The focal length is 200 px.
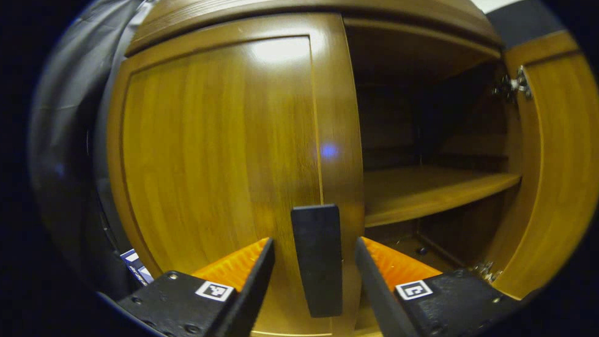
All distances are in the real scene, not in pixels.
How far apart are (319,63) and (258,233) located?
0.505 feet

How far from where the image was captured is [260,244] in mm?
136

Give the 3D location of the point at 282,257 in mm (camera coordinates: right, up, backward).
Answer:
(-15, -84, -147)

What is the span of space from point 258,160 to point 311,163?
0.037 meters

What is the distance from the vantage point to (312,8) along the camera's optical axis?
0.114 metres

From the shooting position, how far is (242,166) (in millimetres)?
138

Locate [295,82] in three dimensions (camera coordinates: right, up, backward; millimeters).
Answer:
(-4, 69, -126)

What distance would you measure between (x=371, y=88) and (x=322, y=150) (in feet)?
1.461

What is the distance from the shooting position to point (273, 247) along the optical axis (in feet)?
0.467

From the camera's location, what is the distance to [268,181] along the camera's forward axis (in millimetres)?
138

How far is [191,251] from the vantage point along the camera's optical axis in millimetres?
152

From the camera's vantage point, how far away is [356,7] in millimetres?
110

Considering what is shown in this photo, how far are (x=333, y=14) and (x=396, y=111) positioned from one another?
441mm

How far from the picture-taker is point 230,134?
0.441 ft

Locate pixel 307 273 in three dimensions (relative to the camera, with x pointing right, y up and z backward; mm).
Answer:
(4, -81, -115)

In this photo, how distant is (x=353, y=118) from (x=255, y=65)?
0.087m

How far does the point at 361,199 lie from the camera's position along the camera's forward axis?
0.134 m

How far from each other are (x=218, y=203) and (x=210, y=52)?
0.142 metres
